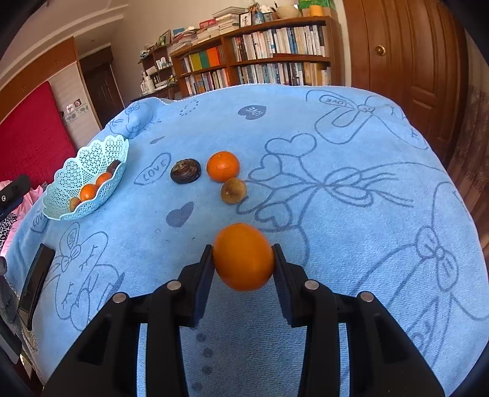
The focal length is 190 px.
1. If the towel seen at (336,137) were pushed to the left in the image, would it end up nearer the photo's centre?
Yes
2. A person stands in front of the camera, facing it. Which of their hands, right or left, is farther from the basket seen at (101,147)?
Left
